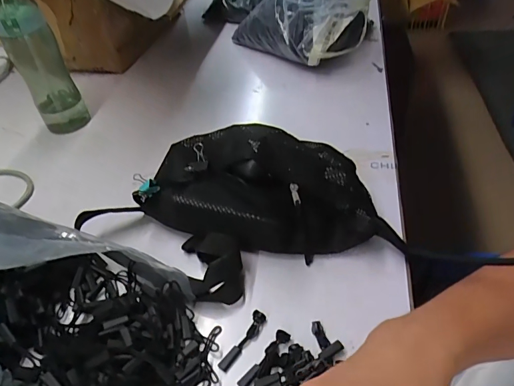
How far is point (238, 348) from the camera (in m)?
0.359
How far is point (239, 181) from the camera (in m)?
0.401
